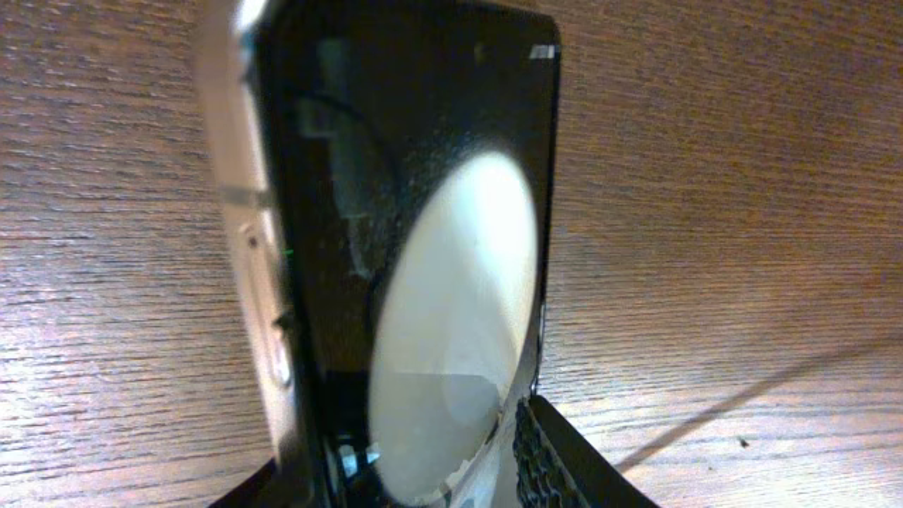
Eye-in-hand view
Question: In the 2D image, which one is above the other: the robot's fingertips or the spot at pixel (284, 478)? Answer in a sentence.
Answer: The robot's fingertips appear above the spot at pixel (284, 478) in the 2D image.

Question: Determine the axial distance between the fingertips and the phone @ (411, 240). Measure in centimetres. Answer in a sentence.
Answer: The phone @ (411, 240) lies ahead of the gripper tips, along the gripper axis, by 1.0 centimetres.

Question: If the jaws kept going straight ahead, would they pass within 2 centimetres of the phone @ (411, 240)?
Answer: No.

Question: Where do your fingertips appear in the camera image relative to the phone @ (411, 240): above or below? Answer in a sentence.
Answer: In the camera image, the fingertips are below the phone @ (411, 240).

